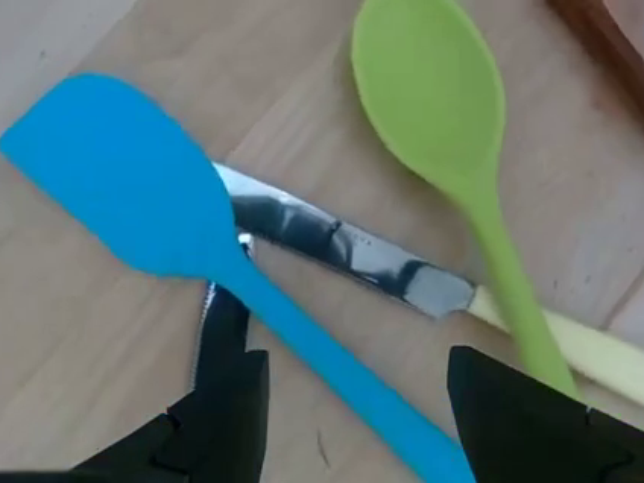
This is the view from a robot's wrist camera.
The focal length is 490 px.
1. How far do I need to slide sideways to line up with the blue spatula located at (140, 199)?
2.3 inches to the left
2. distance from fingertips to the green spoon located at (427, 91)?
about 3.5 inches
3. How far are the fingers' ends from the cream-handled knife located at (344, 257)?
about 2.0 inches
